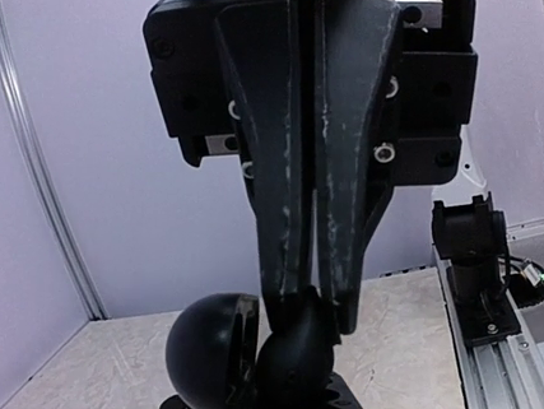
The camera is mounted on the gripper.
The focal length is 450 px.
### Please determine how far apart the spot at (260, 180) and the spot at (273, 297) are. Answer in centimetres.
2.2

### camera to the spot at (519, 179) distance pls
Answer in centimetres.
68.3

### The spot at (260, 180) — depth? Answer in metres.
0.085

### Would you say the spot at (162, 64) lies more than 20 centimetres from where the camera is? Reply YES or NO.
NO.

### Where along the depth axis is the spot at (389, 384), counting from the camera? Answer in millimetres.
451

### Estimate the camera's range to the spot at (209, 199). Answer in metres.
0.826

